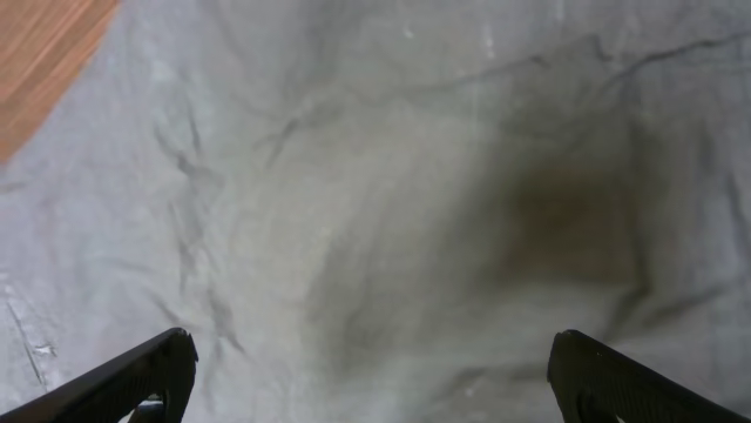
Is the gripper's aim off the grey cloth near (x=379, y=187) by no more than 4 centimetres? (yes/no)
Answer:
Yes.
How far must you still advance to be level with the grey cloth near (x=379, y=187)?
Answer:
Roughly 68 millimetres.
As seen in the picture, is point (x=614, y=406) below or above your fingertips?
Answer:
Below.
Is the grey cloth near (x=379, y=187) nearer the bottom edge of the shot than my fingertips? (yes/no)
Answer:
No.
